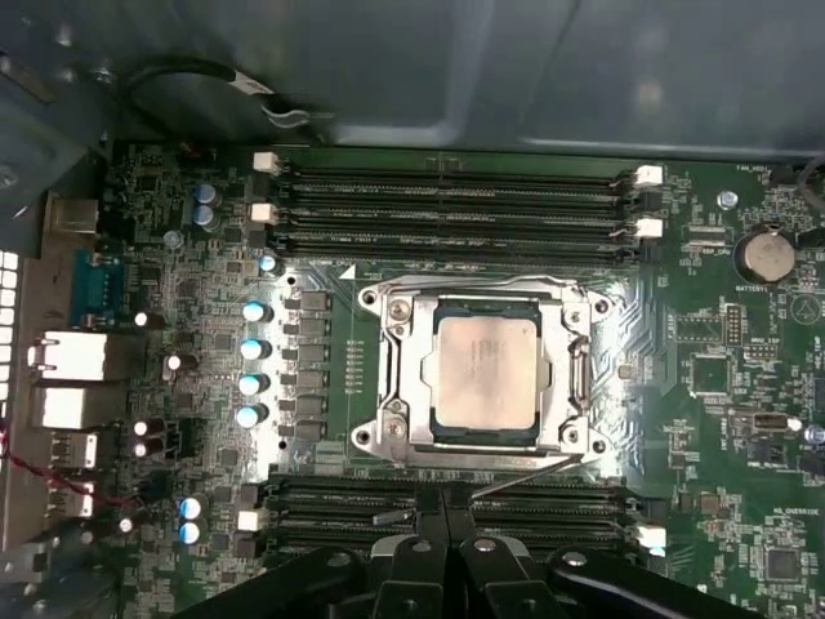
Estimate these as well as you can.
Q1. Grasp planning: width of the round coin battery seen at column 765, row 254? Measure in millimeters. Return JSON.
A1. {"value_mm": 24}

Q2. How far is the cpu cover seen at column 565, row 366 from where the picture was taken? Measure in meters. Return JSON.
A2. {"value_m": 0.199}

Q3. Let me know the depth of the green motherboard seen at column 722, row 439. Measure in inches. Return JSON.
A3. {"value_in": 8.0}

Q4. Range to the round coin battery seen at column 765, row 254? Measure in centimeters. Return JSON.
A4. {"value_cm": 20.2}

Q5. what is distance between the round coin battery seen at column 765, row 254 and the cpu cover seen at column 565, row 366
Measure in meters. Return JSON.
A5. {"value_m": 0.093}

